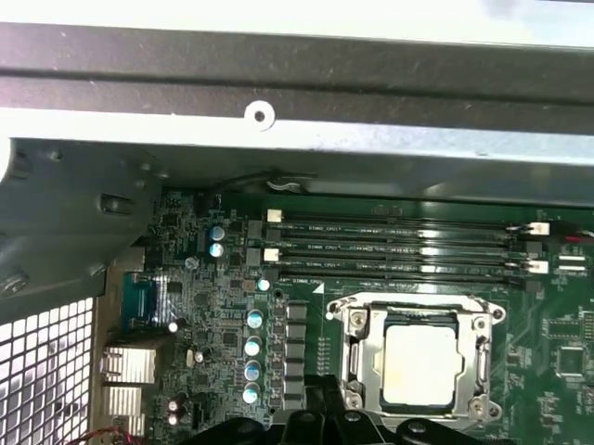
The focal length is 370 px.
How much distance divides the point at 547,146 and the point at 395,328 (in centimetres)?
15.6

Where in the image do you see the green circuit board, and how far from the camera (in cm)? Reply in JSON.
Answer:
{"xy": [557, 344], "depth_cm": 21.1}

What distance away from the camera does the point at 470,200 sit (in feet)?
0.69

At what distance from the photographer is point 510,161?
6.2 cm

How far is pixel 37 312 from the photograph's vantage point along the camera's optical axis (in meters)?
0.13

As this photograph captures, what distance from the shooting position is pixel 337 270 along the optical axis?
20.8 centimetres

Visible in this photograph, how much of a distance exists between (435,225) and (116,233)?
16.4 cm

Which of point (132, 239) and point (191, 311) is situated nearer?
point (132, 239)

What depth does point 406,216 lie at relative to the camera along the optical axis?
0.689 ft

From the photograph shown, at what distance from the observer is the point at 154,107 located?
0.06m

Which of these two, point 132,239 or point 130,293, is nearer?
point 132,239

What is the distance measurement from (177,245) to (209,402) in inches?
3.57

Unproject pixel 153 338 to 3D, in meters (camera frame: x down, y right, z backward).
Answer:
(0.059, -0.076, -0.192)

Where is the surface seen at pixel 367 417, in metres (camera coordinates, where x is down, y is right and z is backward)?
(0.055, 0.020, -0.105)

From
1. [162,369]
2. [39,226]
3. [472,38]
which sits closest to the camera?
[472,38]

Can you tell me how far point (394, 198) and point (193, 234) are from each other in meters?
0.12

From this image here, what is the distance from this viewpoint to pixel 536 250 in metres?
0.19

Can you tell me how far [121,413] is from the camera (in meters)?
0.18
